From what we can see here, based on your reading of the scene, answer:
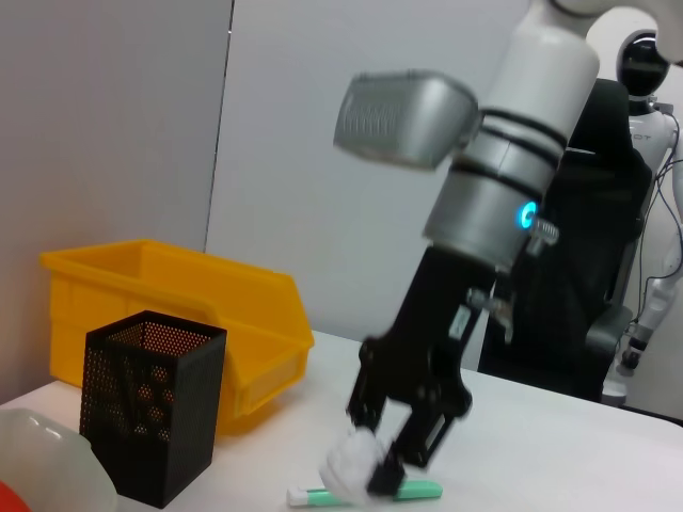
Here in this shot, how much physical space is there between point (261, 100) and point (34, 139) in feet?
1.13

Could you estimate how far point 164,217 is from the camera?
0.78m

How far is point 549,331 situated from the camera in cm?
170.5

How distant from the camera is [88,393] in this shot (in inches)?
17.43

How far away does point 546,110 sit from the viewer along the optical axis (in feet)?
1.30

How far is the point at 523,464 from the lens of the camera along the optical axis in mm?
583

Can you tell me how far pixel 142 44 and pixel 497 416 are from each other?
532mm

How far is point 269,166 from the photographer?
864 millimetres

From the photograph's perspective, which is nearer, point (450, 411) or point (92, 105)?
point (450, 411)

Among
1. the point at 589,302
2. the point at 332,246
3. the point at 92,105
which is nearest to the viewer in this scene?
the point at 92,105

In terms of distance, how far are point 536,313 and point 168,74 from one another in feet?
4.23

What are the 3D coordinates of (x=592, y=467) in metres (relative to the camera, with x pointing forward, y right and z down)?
(0.599, 0.236, 0.191)

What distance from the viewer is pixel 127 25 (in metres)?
0.64

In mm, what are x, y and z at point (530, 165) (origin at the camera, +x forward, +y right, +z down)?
(399, 120, -57)

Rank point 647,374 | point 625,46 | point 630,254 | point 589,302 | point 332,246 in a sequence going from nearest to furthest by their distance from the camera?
point 332,246 → point 589,302 → point 625,46 → point 630,254 → point 647,374

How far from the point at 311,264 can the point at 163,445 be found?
47.2 cm

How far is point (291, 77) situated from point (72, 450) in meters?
0.57

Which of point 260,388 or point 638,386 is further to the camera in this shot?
point 638,386

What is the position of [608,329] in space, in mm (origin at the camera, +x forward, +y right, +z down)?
(1354, 568, 145)

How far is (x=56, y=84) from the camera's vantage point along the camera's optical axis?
0.57m

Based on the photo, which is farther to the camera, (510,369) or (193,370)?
(510,369)

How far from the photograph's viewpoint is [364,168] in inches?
33.19

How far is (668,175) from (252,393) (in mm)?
2086
